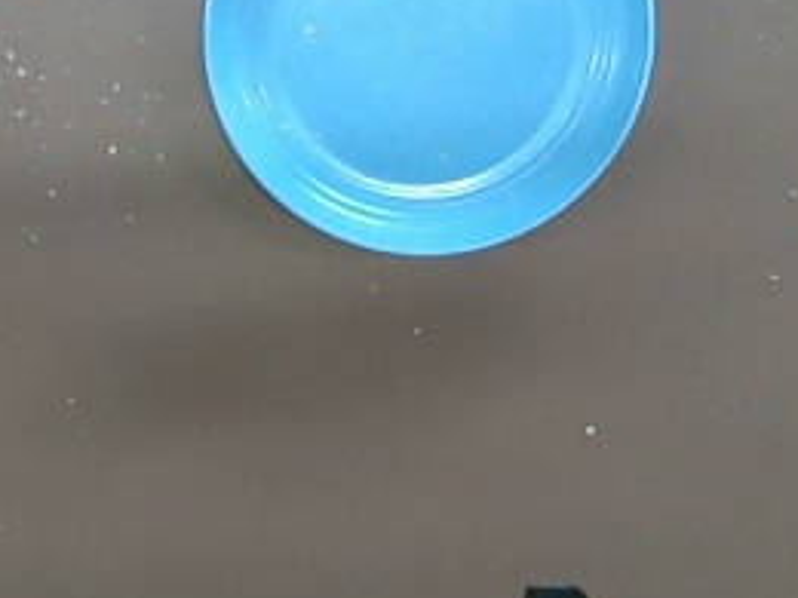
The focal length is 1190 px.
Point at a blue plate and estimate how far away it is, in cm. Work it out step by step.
Pixel: (431, 29)
Opposite edges: (207, 32), (652, 32)
Apparent size = 652 - 207 = 445 px
Real size ~ 19.6 cm
Depth = focal length * real size / apparent size = 1190 * 19.6 / 445 = 52.4 cm
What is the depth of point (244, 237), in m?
0.572
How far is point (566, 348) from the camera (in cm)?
57.8
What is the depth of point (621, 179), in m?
0.561
